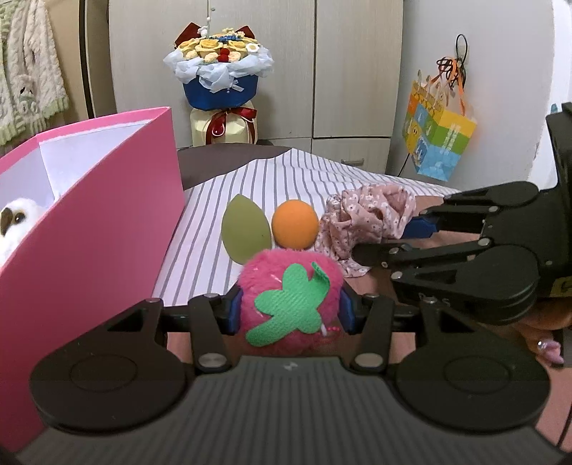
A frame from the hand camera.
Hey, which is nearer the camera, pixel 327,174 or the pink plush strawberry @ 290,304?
the pink plush strawberry @ 290,304

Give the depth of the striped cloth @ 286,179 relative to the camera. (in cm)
32.3 cm

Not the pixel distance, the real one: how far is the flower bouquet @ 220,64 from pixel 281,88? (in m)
0.351 m

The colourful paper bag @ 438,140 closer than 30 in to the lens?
yes

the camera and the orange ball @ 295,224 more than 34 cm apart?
no

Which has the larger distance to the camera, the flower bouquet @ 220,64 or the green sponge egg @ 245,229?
the flower bouquet

